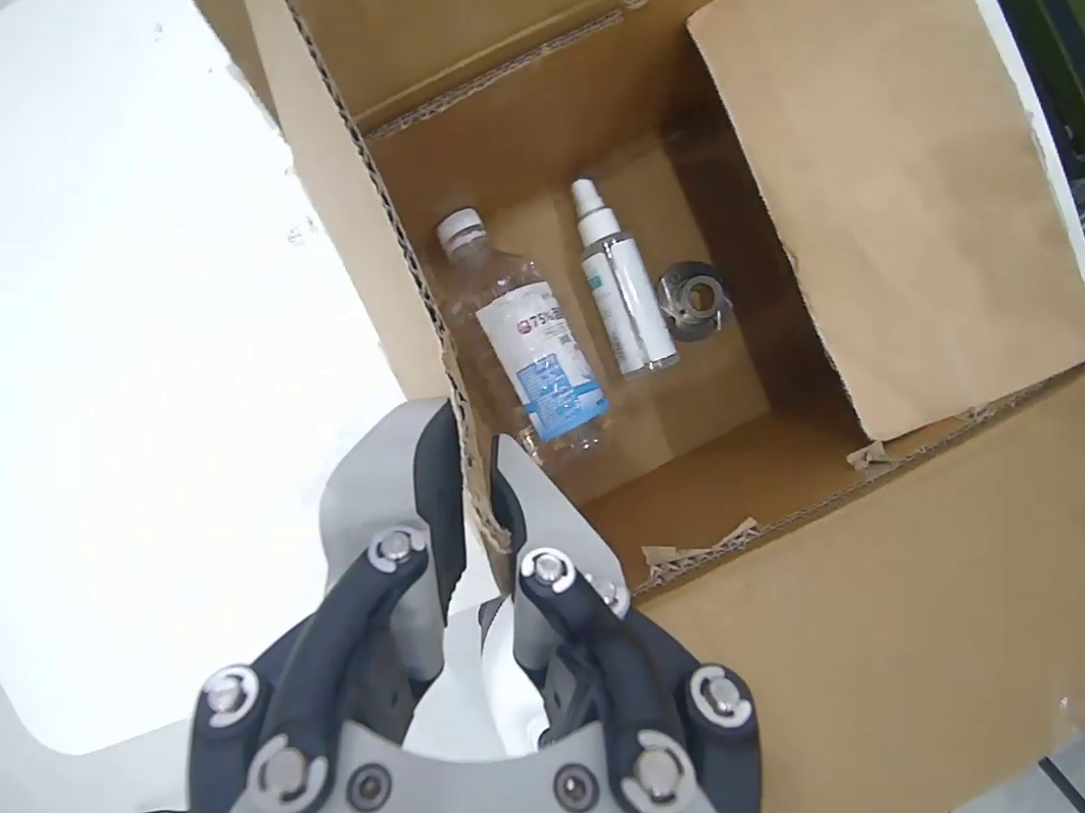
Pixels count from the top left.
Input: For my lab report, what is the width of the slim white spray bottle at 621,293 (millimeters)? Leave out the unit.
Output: 32
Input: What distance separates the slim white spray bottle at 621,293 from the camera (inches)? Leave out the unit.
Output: 10.6
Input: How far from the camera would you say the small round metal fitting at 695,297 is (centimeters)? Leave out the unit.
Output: 29.2
